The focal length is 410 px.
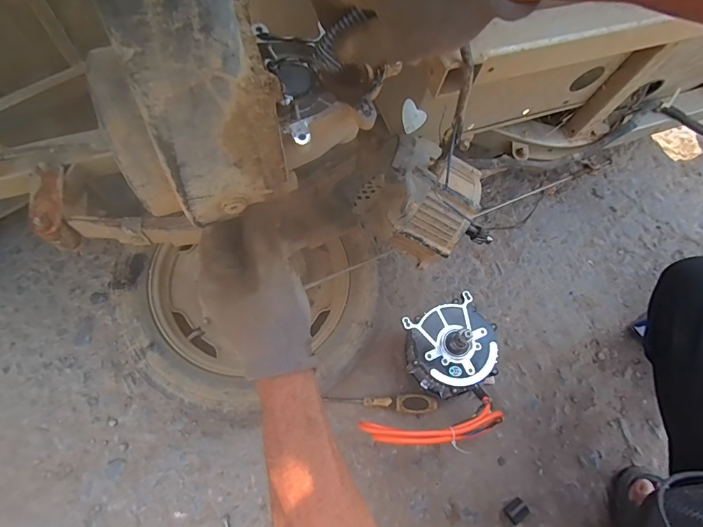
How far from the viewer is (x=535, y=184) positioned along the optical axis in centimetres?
86.4

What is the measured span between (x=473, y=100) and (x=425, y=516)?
0.619 meters

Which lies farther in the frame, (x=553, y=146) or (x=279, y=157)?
(x=553, y=146)

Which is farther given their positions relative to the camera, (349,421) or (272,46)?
(349,421)

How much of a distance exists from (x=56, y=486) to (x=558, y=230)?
0.987 meters

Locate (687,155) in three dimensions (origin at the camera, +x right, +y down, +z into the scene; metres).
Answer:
(0.752, -0.241, 0.907)

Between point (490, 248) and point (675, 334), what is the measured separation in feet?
1.202

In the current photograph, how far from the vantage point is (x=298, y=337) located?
302 millimetres

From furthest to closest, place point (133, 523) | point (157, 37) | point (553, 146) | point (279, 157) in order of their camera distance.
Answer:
point (553, 146), point (133, 523), point (279, 157), point (157, 37)

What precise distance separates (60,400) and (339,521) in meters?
0.623

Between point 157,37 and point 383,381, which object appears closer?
point 157,37

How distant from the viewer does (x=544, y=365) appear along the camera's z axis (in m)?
0.716

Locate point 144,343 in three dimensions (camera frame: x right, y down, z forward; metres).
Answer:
(-0.315, 0.122, 0.617)

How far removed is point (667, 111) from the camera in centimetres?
76.5

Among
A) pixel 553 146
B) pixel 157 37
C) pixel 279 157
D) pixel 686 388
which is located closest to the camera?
pixel 157 37

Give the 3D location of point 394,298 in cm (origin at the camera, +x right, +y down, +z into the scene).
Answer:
(8.1, 6.5, 76.0)

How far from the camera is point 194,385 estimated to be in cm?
60.1

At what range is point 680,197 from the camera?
2.822 feet

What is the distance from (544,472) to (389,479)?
0.249 metres

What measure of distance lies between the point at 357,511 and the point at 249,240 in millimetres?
215

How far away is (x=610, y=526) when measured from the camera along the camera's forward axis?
0.616 m

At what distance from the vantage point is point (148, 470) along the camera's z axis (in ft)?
2.100

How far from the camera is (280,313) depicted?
0.971 ft
